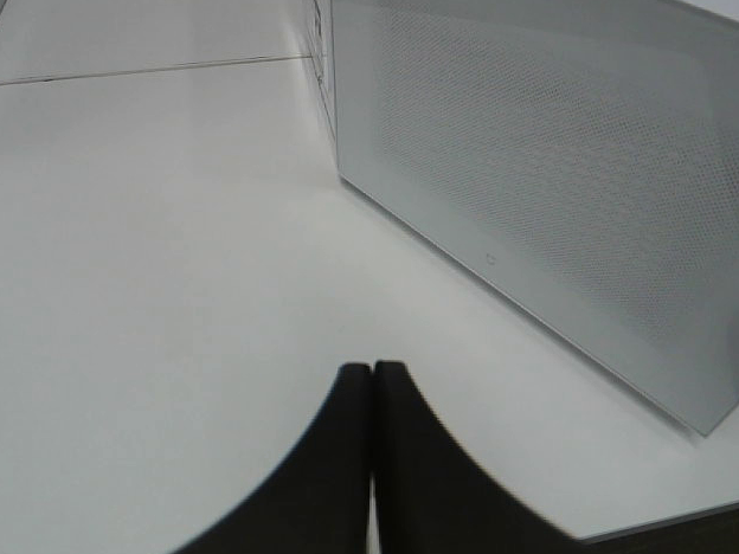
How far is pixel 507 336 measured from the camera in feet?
1.355

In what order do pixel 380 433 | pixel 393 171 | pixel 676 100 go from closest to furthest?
pixel 380 433 < pixel 676 100 < pixel 393 171

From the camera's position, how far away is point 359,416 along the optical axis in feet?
0.311

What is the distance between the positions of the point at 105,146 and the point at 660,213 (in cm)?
47.5

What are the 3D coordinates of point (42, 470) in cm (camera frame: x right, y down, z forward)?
(-19.2, 11.4, 35.2)

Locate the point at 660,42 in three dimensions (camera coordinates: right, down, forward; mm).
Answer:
(128, -104, 256)

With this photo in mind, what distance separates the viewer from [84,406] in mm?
379

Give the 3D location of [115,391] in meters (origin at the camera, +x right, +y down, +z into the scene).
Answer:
(-0.164, 0.074, 0.385)

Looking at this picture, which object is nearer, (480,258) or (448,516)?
(448,516)

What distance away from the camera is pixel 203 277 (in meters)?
0.447

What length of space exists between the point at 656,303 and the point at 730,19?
0.503ft

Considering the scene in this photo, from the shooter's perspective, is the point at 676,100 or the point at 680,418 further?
the point at 680,418

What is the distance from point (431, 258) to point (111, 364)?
0.241 meters

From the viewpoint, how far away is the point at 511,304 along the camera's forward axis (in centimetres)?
43.2

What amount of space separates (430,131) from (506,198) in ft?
0.232

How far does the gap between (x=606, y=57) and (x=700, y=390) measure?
0.641 ft

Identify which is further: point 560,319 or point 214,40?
point 214,40

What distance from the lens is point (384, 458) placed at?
0.308ft

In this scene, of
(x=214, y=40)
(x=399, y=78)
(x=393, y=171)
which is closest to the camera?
(x=399, y=78)

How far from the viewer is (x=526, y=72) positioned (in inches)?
12.41

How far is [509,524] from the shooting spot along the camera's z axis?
0.217 ft

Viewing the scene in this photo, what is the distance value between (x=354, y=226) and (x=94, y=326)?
207 millimetres

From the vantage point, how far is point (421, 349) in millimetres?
406
